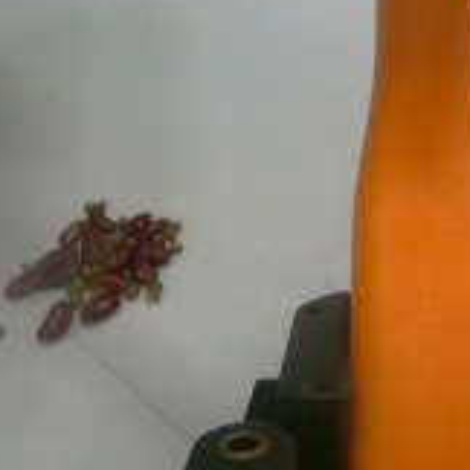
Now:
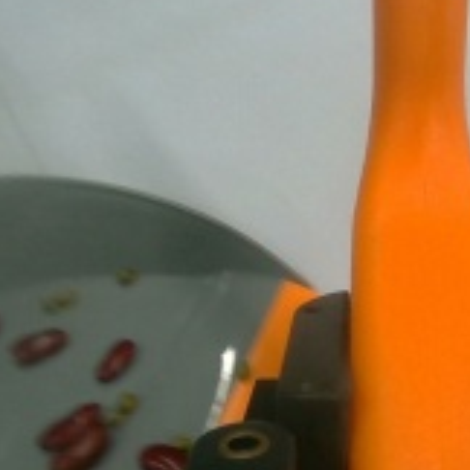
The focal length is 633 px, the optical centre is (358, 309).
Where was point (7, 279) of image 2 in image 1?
out of view
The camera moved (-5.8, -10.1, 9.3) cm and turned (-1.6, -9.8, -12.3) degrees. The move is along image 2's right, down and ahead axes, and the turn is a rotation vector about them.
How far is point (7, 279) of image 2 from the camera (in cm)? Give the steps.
Same point in image 1: out of view, so can't triangulate
Estimated depth ≈ 20.8 cm
